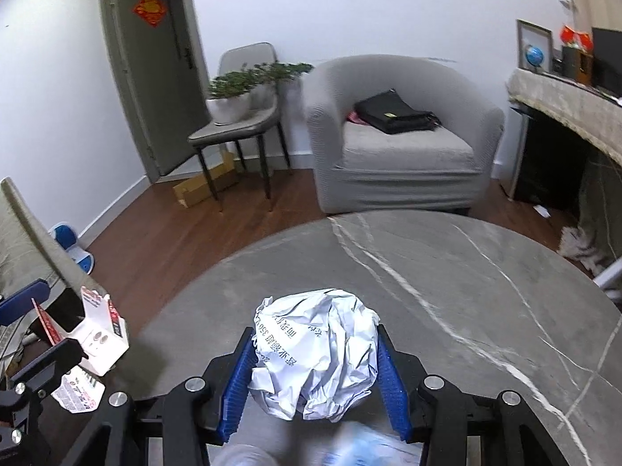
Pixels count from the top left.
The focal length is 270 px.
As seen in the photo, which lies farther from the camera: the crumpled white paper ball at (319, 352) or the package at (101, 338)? the package
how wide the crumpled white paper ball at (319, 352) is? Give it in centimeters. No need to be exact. 5 cm
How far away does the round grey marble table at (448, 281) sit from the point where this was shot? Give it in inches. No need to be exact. 8 in
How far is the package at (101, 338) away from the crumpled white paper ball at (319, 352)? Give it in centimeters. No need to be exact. 16 cm
